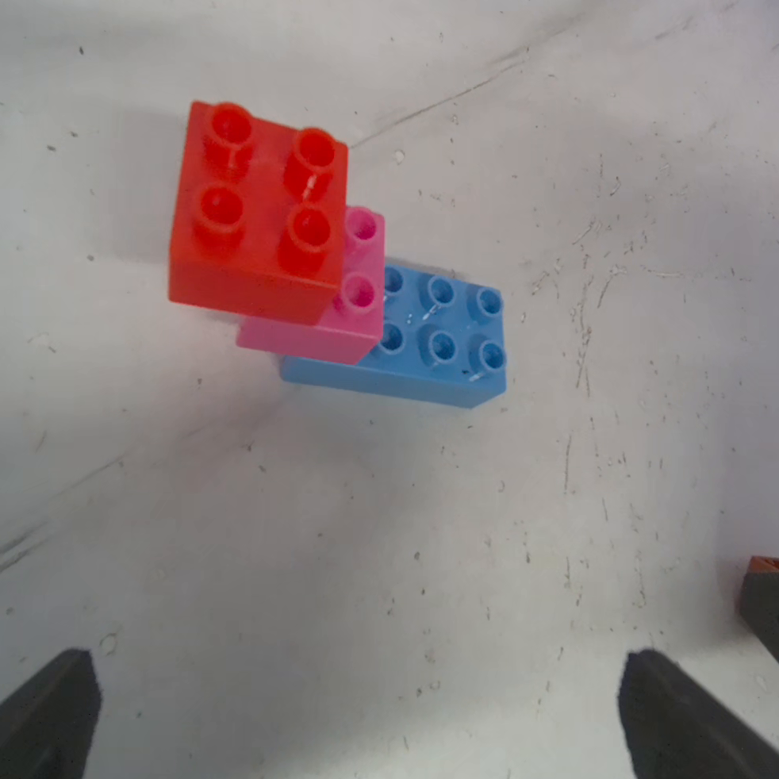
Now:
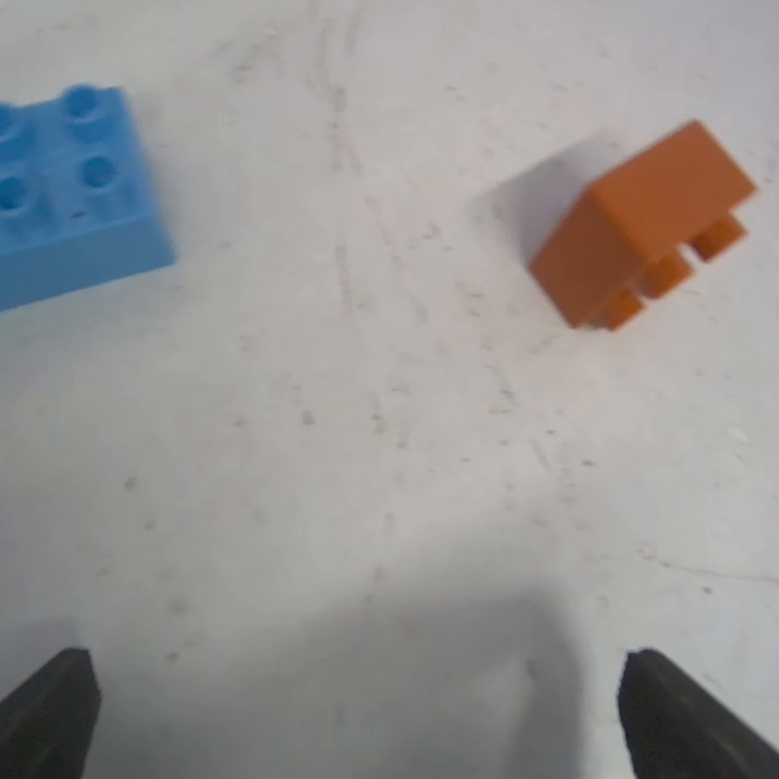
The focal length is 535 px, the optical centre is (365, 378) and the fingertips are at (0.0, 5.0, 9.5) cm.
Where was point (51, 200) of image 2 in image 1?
[458, 357]
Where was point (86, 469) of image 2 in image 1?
[392, 532]
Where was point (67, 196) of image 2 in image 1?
[466, 358]
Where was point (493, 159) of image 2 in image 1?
[666, 425]
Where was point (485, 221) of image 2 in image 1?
[653, 467]
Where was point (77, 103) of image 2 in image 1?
[490, 302]
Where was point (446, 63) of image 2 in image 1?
[652, 342]
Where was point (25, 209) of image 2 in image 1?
[449, 361]
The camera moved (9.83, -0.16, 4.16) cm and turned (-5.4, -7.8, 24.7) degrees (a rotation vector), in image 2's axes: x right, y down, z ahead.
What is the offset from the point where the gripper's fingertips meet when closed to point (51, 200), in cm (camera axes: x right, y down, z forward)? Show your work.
Same point in image 1: (458, 357)
Lens distortion: small
Corrected for the turn = (458, 357) rotated by (5.4, 7.8, -24.7) degrees = (505, 252)
Disparity in x = 505 - 51 = 454 px
Pixels from centre = 505 - 365 = 140 px
Depth = (focal length · move right - pixels from centre · move ahead) / disparity = (535 · 9.83 - 140 · 4.16) / 454 = (5259.05 - 582.4) / 454 = 4676.65 / 454 = 10.3 cm
Right of the camera ≈ -6.0 cm
Down from the camera ≈ -3.2 cm
Offset = (right, down, depth) - fingertips = (-6.0, -3.2, 10.3) - (0.0, 5.0, 9.5) = (-6.0, -8.2, 0.8) cm
Between the fingers? no
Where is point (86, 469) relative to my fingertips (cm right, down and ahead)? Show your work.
Same point in image 1: (392, 532)
Lens distortion: small
Corrected for the turn = (392, 532) rotated by (5.4, 7.8, -24.7) degrees = (514, 442)
Disparity in x = 514 - 86 = 428 px
Pixels from centre = 514 - 365 = 149 px
Depth = (focal length · move right - pixels from centre · move ahead) / disparity = (535 · 9.83 - 149 · 4.16) / 428 = (5259.05 - 619.84) / 428 = 4639.21 / 428 = 10.8 cm
Right of the camera = (x - centre x) · depth / focal length = (86 - 365) · 10.8 / 535 = -5.6 cm
Down from the camera = (y - centre y) · depth / focal length = (469 - 378) · 10.8 / 535 = 1.8 cm
Offset = (right, down, depth) - fingertips = (-5.6, 1.8, 10.8) - (0.0, 5.0, 9.5) = (-5.6, -3.2, 1.3) cm
Between the fingers? no
